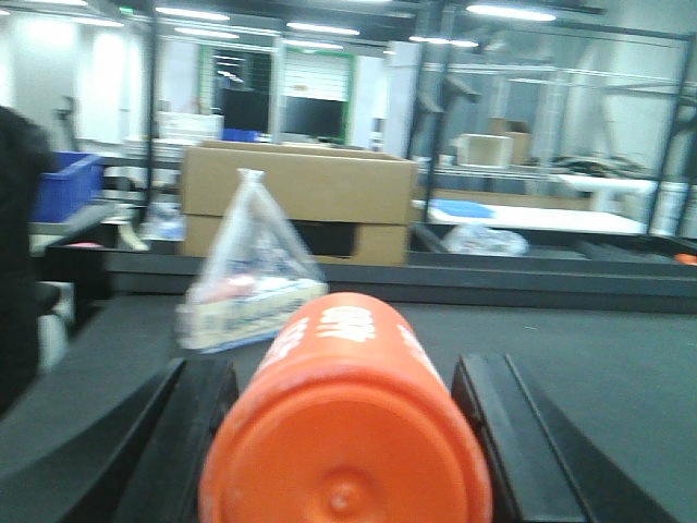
[request] If you stretched a string from the point at (362, 167) straight to the point at (246, 425), how long would it be? No need to be exact.
[reply] 0.95 m
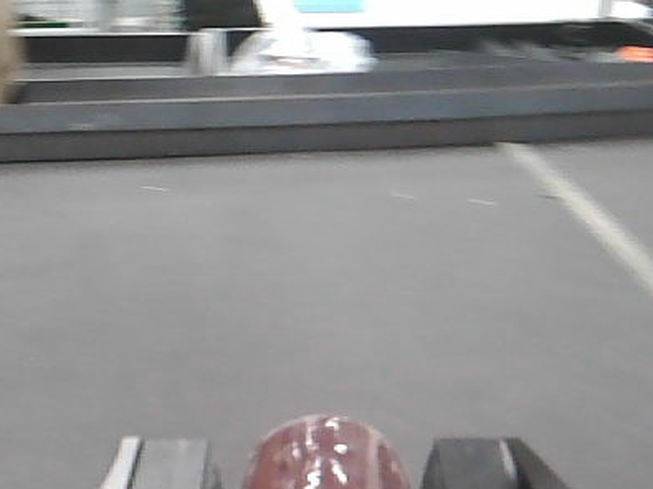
[request] If you stretched a string from the point at (632, 139) straight to the point at (552, 427), how long would it be? No need to be exact.
[reply] 0.64 m
